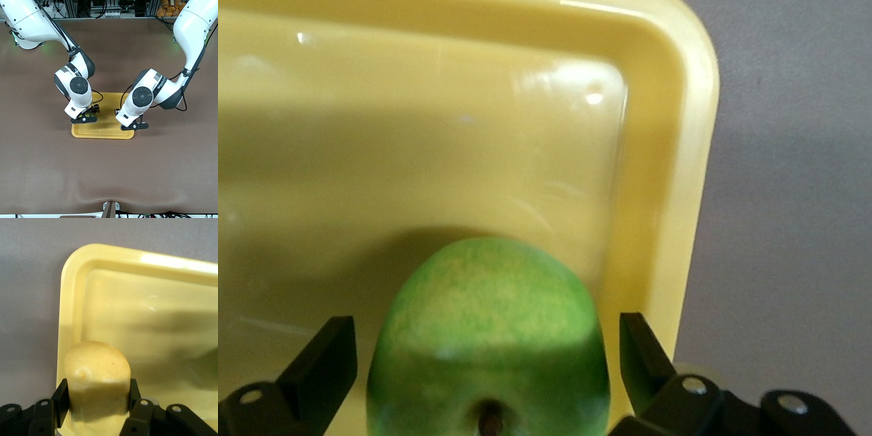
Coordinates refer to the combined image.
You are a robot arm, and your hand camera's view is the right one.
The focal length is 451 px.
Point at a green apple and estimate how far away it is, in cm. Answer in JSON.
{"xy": [489, 310], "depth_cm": 12.8}
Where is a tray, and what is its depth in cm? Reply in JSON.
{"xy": [376, 112], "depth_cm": 17.4}
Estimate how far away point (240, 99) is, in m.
0.17
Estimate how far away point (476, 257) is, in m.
0.14
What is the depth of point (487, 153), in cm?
17.9
